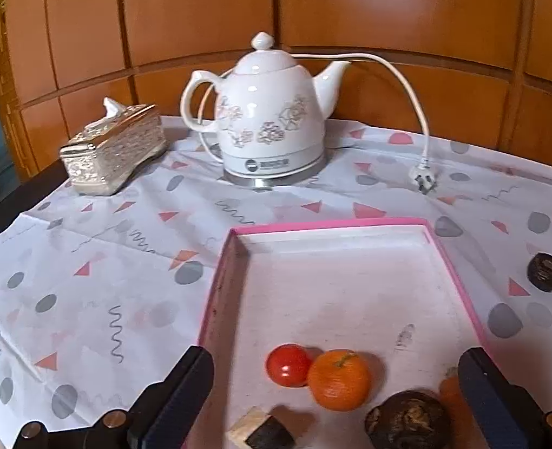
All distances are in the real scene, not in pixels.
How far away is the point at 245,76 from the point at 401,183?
240mm

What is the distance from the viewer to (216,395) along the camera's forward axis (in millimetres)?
200

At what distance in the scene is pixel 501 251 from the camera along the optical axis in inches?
11.14

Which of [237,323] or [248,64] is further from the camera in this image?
[248,64]

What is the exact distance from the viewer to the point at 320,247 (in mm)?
310

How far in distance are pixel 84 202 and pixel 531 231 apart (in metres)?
0.648

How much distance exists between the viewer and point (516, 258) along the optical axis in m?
0.273

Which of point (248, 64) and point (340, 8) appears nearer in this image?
point (248, 64)

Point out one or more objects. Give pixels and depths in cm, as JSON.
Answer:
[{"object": "silver tissue box", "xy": [114, 149], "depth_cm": 48.0}, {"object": "pink-rimmed white tray", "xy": [437, 245], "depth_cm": 26.0}, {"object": "dark round fruit", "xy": [406, 428], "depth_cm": 14.1}, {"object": "red tomato", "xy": [288, 363], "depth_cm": 19.3}, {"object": "white kettle", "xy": [271, 118], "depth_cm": 38.6}, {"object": "orange tangerine", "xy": [339, 380], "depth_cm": 16.7}]

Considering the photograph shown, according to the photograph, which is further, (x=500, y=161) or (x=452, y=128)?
(x=452, y=128)

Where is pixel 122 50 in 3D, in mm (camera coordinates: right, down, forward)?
(-367, -399, 630)

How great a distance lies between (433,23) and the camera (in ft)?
1.242

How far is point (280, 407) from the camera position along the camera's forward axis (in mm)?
188

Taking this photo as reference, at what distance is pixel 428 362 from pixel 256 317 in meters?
0.135

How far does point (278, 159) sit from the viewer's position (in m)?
0.418

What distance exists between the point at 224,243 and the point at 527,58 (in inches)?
18.93

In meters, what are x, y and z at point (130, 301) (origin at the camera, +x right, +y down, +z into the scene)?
(-0.142, 0.070, 0.291)

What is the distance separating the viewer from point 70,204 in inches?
19.61
